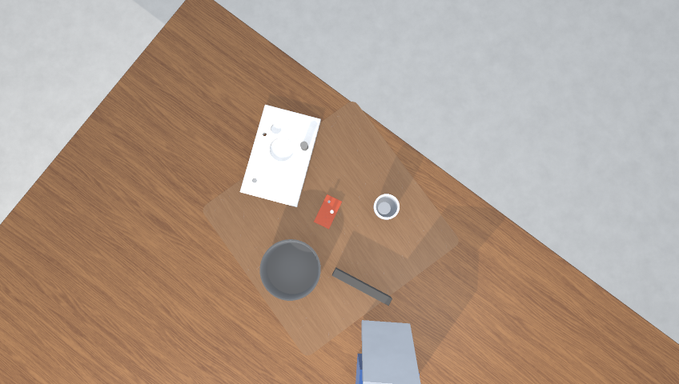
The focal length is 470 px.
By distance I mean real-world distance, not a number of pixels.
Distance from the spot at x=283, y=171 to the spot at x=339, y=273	25.2 cm
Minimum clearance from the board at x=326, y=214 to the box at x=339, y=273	8.4 cm
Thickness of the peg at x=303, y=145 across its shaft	1.6 cm
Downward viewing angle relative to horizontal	85°
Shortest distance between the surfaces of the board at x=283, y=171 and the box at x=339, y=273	15.6 cm
